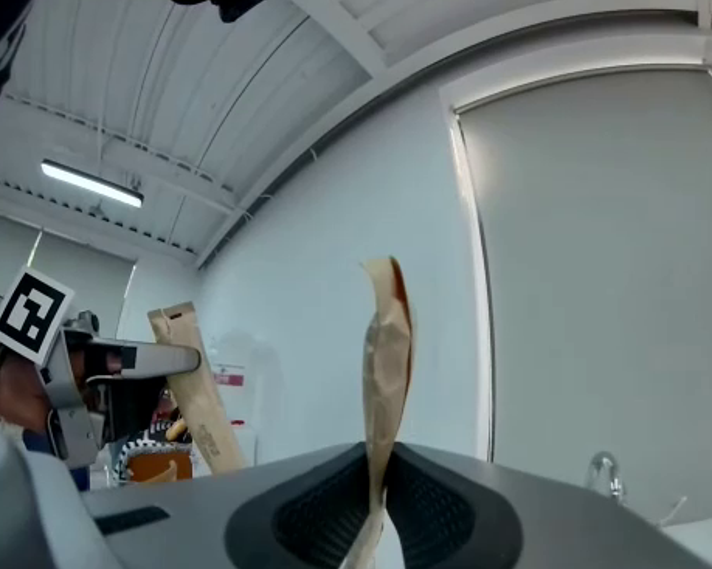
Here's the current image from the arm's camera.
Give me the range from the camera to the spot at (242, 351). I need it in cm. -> approx. 116.6 cm
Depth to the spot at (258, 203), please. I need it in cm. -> approx. 224.0 cm
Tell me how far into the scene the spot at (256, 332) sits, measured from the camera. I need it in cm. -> approx. 139.1 cm
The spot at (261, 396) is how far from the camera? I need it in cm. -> approx. 114.1 cm
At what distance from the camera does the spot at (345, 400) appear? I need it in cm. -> approx. 74.1 cm
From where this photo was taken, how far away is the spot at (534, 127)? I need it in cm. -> approx. 79.1 cm
